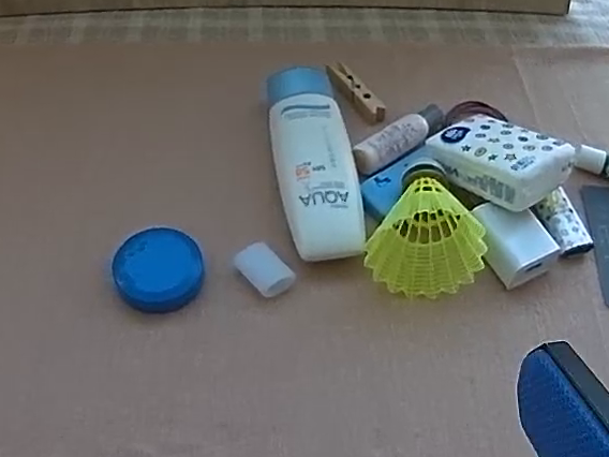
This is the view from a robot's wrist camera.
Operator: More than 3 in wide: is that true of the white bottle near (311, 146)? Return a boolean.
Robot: False
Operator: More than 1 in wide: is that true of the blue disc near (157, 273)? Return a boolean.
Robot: True
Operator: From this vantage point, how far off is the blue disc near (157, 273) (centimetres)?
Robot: Around 34.3 cm.
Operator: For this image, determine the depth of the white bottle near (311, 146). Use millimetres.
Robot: It's 386 mm away.
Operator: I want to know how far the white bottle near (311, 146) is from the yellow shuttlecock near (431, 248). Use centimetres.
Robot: They're about 9.7 cm apart.
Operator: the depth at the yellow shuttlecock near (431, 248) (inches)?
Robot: Roughly 12.9 in.
